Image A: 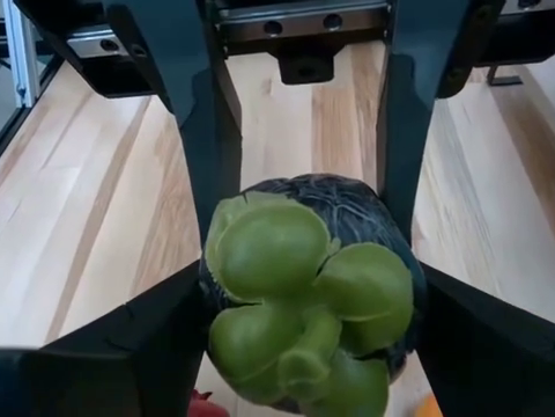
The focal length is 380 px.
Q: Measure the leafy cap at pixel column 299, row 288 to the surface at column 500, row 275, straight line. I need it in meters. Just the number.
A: 0.237
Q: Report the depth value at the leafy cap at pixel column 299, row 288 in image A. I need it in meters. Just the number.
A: 0.073
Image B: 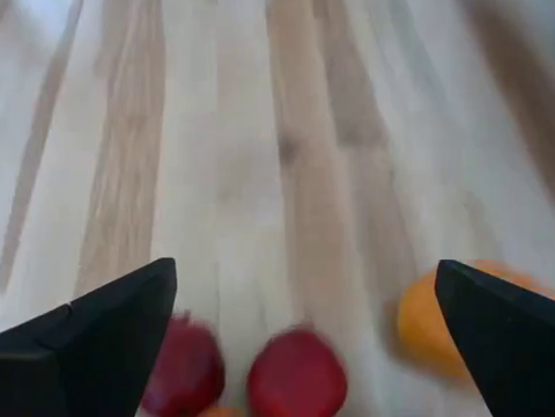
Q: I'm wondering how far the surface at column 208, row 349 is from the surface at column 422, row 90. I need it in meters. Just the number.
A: 0.245
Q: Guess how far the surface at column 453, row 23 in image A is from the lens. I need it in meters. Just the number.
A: 0.095
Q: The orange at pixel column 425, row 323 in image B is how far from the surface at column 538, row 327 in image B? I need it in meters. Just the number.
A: 0.113
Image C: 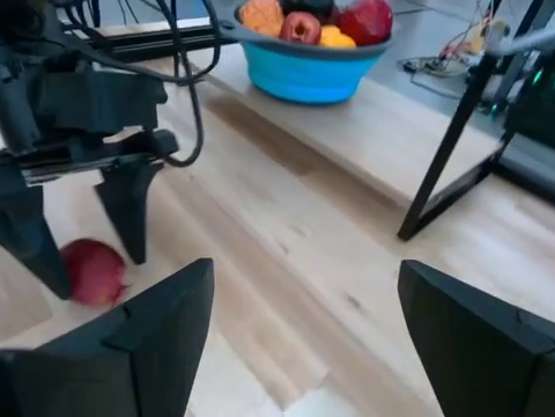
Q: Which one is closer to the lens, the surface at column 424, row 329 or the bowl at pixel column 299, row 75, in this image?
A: surface at column 424, row 329
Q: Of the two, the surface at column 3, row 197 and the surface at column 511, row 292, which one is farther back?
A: surface at column 511, row 292
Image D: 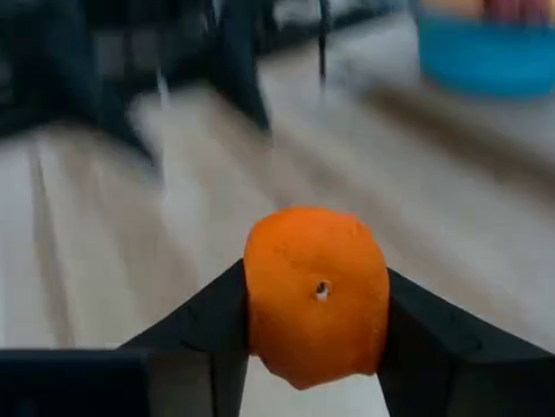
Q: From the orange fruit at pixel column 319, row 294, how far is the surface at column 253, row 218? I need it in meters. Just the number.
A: 0.241
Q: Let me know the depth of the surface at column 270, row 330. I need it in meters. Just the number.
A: 0.081
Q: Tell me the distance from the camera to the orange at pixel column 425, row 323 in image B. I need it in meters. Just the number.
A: 0.177
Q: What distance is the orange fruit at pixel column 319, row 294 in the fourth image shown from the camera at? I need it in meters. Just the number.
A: 0.080
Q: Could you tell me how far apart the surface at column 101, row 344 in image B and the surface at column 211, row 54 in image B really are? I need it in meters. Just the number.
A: 0.300
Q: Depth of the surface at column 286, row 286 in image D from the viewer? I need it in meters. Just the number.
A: 0.081
